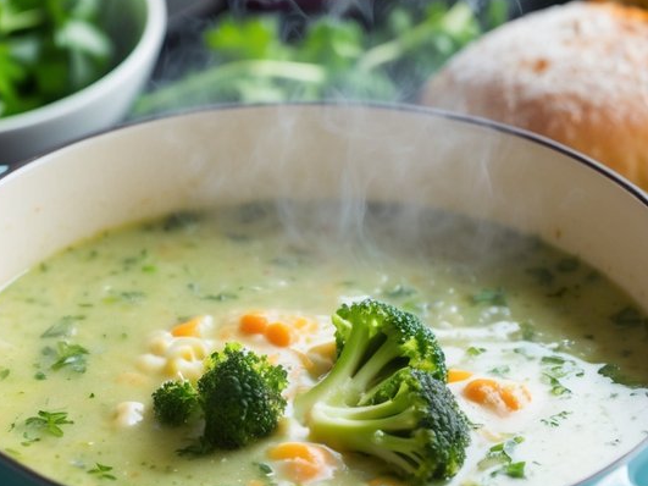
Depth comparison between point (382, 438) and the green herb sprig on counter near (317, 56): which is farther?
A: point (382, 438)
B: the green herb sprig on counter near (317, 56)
B

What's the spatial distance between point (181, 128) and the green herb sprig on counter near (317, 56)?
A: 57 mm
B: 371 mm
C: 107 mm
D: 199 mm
D

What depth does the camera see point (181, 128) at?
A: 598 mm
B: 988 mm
B

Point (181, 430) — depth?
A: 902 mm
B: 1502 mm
A

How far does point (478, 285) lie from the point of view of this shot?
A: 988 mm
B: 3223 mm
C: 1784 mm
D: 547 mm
A

